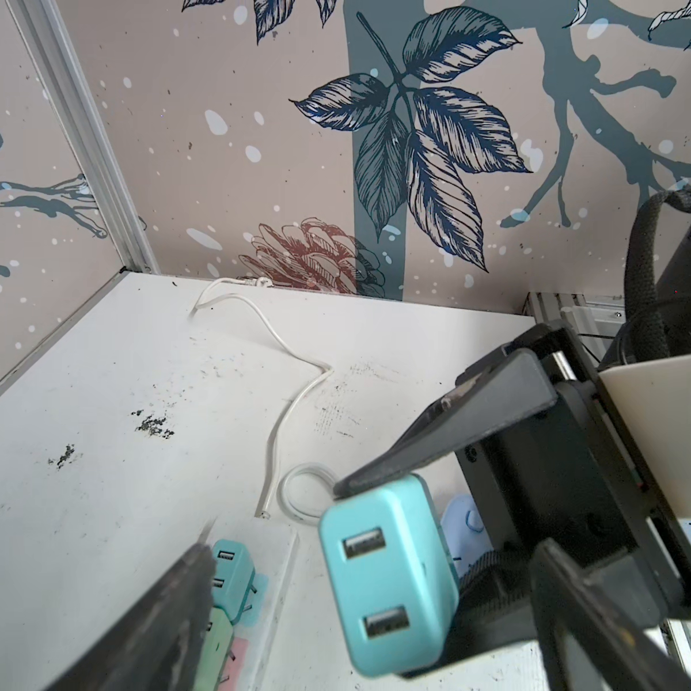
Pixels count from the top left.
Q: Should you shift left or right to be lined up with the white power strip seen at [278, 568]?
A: left
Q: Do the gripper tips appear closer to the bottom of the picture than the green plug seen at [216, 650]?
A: no
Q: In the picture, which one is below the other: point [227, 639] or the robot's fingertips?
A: point [227, 639]
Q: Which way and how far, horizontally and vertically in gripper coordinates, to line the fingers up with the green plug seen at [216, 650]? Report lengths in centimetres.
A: 10.4 to the left, then 21.0 down
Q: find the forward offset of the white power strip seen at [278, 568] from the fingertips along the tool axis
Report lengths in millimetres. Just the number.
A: 154
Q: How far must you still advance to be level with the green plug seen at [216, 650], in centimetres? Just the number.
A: 8.7
